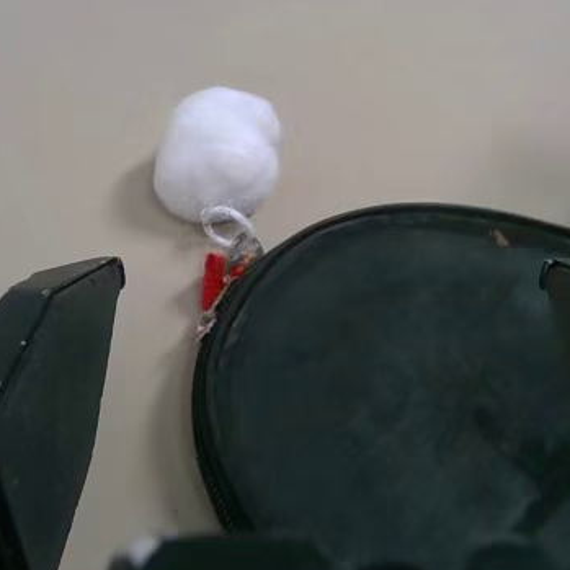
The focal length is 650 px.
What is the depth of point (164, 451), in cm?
20.0
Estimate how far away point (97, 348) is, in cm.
9.0
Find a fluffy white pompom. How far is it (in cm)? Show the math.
Location: (219, 152)
Edges: (158, 152), (277, 157)
Apparent size = sqrt((277 - 158)^2 + (157 - 152)^2) = 119 px
Physical size ≈ 5.0 cm
Distance from the camera = focal length * physical size / apparent size = 650 * 5.0 / 119 = 27.3 cm
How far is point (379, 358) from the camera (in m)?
0.216
